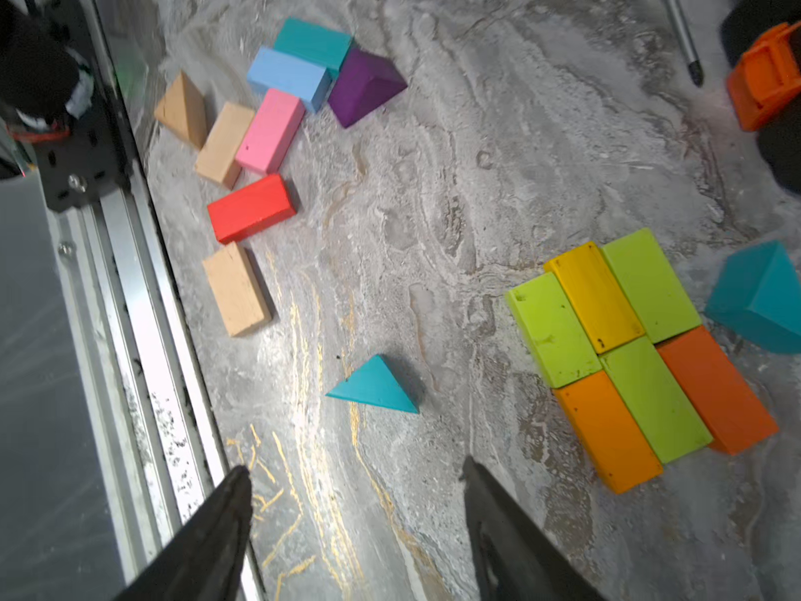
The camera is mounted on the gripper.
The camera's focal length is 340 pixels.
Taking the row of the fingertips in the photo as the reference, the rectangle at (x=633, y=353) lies above it.
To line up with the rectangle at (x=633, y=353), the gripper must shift right.
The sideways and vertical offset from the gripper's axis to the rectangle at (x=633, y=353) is 0.160 m to the right and 0.030 m down.
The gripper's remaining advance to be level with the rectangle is 0.101 m.
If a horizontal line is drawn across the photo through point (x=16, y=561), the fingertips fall above it.
